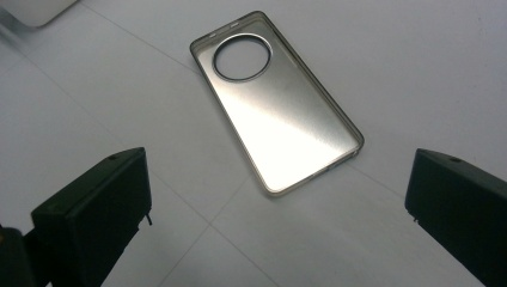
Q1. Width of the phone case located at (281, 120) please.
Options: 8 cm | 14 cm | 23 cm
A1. 8 cm

